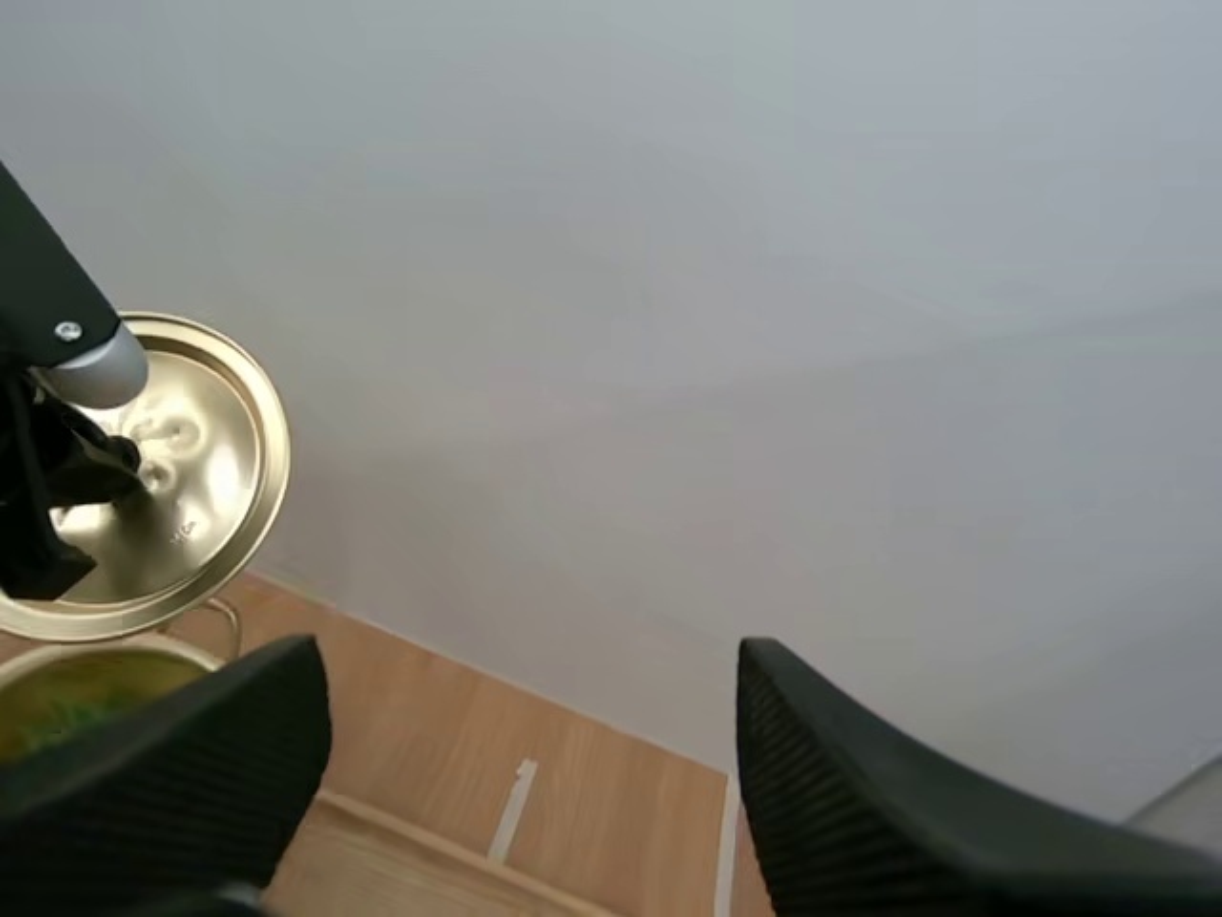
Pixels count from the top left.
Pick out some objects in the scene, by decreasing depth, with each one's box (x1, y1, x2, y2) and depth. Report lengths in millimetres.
- wooden board: [263, 793, 613, 917]; 464 mm
- gold metal pot: [0, 634, 221, 764]; 441 mm

